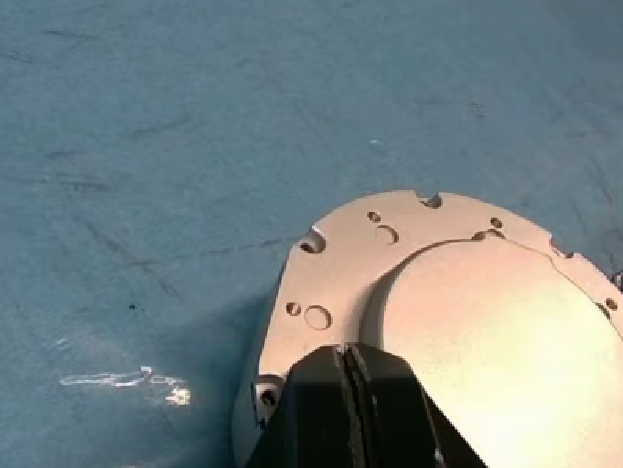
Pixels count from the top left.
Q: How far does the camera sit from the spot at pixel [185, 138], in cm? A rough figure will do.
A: 16 centimeters.
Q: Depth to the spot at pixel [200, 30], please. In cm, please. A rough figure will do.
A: 19 centimeters.
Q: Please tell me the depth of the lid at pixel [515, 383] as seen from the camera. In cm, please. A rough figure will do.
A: 11 centimeters.
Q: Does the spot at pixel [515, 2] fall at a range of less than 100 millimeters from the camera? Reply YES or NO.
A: NO.
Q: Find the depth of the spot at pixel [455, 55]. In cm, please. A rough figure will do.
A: 24 centimeters.
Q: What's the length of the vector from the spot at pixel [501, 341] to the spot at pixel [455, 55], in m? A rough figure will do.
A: 0.16 meters.
